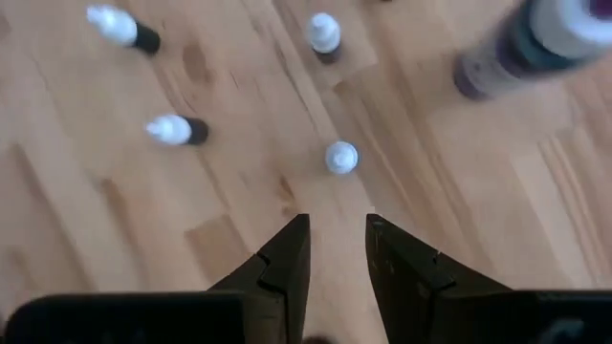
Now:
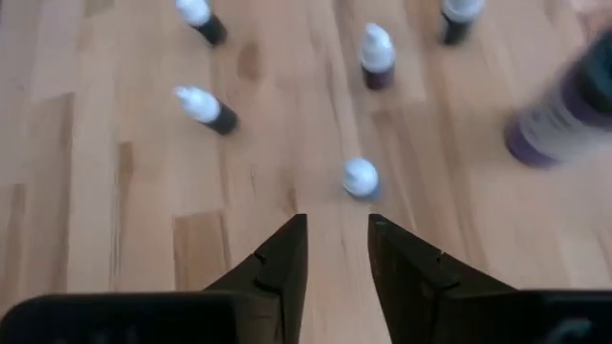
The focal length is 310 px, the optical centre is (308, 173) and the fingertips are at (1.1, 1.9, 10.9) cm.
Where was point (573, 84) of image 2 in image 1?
[504, 43]
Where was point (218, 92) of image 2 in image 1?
[176, 101]
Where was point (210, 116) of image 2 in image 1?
[184, 137]
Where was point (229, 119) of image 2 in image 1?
[200, 131]
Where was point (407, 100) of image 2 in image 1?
[361, 64]
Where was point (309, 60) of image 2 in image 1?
[257, 47]
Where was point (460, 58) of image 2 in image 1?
[399, 8]
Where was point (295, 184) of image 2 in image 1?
[283, 173]
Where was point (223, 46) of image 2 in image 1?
[161, 52]
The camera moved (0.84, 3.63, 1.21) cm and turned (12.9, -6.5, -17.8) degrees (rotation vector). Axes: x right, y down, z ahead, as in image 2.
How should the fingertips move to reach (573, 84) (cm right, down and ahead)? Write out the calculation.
Match in image 1: (504, 43)
Lens distortion: small
Corrected for the turn = (504, 43) rotated by (-12.9, 6.5, 17.8) degrees = (568, 183)
Shift in y = 183 - 84 = 99 px
Pixels from centre = 183 - 173 = 10 px
Depth = (focal length × move down - pixels from centre × move ahead) / shift = (310 × 3.63 - 10 × 1.21) / 99 = (1125.3 - 12.1) / 99 = 1113.2 / 99 = 11.2 cm
Right of the camera = (x - centre x) × depth / focal length = (573 - 308) × 11.2 / 310 = 9.6 cm
Down from the camera = (y - centre y) × depth / focal length = (84 - 173) × 11.2 / 310 = -3.2 cm
From the fingertips = (right, down, depth) - fingertips = (9.6, -3.2, 11.2) - (1.1, 1.9, 10.9) = (8.5, -5.1, 0.3) cm
Between the fingers? no
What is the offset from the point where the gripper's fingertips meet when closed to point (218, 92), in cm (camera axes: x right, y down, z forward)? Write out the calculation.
Match in image 1: (176, 101)
Lens distortion: small
Corrected for the turn = (176, 101) rotated by (-12.9, 6.5, 17.8) degrees = (235, 144)
Shift in y = 144 - 92 = 52 px
Pixels from centre = 144 - 173 = -29 px
Depth = (focal length × move down - pixels from centre × move ahead) / shift = (310 × 3.63 - (-29) × 1.21) / 52 = (1125.3 - (-35.09)) / 52 = 1160.39 / 52 = 22.3 cm
Right of the camera = (x - centre x) × depth / focal length = (218 - 308) × 22.3 / 310 = -6.5 cm
Down from the camera = (y - centre y) × depth / focal length = (92 - 173) × 22.3 / 310 = -5.8 cm
From the fingertips = (right, down, depth) - fingertips = (-6.5, -5.8, 22.3) - (1.1, 1.9, 10.9) = (-7.6, -7.7, 11.4) cm
Between the fingers? no
